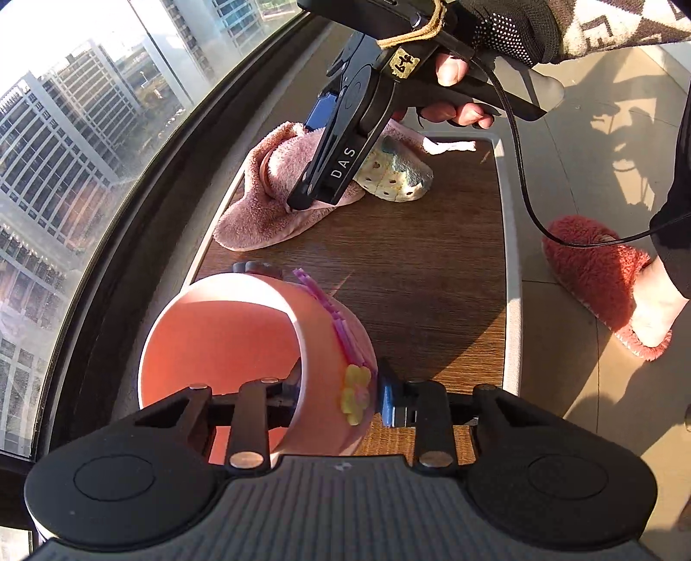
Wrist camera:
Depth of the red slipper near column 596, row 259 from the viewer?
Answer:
30.8 cm
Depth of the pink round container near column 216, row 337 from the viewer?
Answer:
15.3 cm
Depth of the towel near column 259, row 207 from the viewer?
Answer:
25.3 cm
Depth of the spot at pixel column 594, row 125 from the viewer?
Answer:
48.5 cm
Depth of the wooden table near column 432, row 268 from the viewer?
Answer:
21.2 cm
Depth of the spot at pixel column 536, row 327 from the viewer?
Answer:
36.2 cm
